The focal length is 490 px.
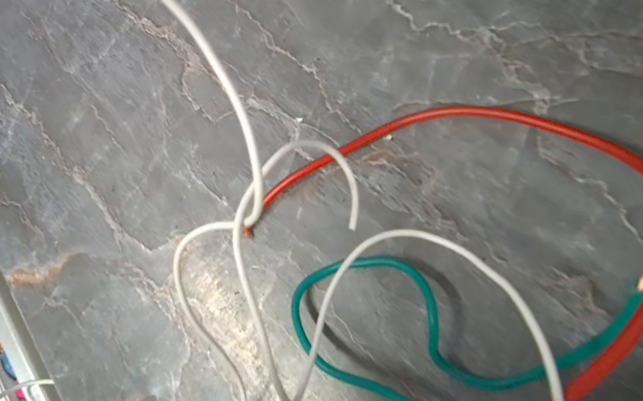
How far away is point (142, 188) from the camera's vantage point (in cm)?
19.9

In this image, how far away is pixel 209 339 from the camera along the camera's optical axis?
0.181 metres

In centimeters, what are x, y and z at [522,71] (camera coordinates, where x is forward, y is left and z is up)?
(16.6, -6.3, 3.9)

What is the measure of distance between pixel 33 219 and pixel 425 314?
0.177m

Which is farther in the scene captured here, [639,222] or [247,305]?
[247,305]

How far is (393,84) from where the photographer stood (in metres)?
0.176

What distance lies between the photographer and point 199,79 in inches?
7.84

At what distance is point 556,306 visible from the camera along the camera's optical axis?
0.154 meters

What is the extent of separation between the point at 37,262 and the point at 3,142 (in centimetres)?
6.4

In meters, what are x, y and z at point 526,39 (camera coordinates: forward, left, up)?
(0.167, -0.065, 0.049)

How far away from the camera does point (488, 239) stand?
0.529 ft

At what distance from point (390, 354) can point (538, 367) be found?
42mm

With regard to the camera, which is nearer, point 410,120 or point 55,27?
point 410,120

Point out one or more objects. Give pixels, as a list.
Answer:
- green cable [380, 263]
- white cable [230, 79]
- red cable [530, 120]

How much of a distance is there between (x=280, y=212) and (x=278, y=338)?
0.042 m

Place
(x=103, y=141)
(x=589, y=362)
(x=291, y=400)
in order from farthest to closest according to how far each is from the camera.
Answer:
(x=103, y=141)
(x=291, y=400)
(x=589, y=362)

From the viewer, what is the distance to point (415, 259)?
0.166 meters

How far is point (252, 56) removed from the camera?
0.194 m
